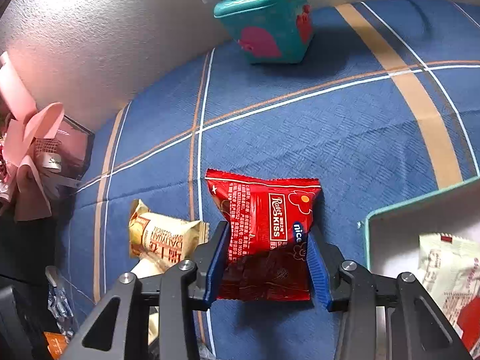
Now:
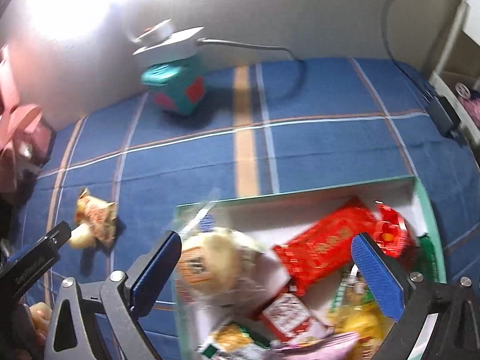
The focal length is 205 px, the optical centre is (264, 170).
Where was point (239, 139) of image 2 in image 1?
[404, 88]
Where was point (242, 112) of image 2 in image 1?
[383, 52]
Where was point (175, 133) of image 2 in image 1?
[287, 89]
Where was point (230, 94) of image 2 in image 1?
[351, 33]
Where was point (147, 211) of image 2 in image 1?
hidden
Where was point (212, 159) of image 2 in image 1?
[376, 119]
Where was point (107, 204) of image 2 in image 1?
[186, 226]
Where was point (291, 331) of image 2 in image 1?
out of view
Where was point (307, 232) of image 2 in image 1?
out of view
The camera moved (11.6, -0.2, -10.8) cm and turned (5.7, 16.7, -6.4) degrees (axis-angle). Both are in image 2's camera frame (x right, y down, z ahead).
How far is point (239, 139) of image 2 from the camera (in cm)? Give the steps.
Match in image 1: (404, 88)
Lens distortion: too large to triangulate
Depth ~ 28.1 cm
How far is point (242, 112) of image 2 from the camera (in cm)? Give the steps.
Match in image 1: (383, 52)
Lens distortion: too large to triangulate
Depth ~ 30.7 cm
